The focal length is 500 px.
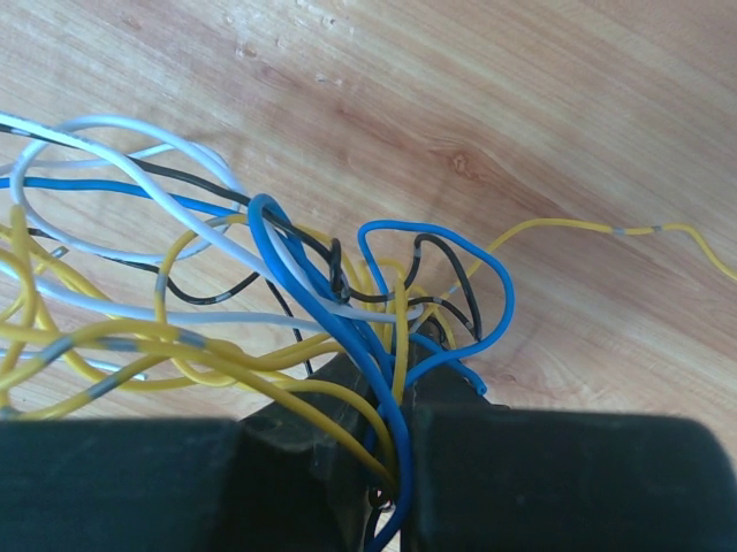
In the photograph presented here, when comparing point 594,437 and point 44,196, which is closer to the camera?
point 594,437

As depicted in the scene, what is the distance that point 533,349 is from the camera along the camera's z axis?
147mm

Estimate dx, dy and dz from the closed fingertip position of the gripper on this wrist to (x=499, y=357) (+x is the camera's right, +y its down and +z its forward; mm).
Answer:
(34, 8, 2)

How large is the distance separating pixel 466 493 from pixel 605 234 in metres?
0.114

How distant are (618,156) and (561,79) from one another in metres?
0.024

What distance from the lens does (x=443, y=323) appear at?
14.4cm

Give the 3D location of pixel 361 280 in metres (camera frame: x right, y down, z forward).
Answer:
(-0.002, 0.001, 0.143)

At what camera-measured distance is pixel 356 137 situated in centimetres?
12.9

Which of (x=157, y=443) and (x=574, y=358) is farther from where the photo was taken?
(x=574, y=358)

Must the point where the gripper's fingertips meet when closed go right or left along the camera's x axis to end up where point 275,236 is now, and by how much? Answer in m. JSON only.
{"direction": "left", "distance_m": 0.025}

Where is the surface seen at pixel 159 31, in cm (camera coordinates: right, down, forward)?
(-5.2, -6.1, 12.6)

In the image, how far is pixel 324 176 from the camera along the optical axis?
0.444ft

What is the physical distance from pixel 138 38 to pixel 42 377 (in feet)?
0.441

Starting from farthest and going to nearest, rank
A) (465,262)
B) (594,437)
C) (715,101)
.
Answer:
(465,262) → (715,101) → (594,437)

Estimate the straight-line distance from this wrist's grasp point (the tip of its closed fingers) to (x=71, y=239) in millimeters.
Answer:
96

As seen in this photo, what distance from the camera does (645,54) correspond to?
0.106 meters

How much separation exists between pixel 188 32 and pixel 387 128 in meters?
0.054

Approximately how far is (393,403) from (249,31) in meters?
0.095

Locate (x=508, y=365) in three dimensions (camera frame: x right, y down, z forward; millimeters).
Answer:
(44, 28, 152)

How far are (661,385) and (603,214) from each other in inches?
2.40

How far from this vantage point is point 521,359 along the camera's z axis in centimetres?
15.0

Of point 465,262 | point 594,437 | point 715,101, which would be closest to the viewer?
point 594,437

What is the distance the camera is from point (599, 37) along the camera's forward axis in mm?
107

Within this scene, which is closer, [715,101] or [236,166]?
[715,101]

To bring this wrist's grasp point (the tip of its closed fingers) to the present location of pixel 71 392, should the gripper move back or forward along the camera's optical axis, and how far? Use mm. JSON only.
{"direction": "forward", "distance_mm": 47}

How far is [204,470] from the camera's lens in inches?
1.34

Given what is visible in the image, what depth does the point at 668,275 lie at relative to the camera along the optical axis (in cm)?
12.8
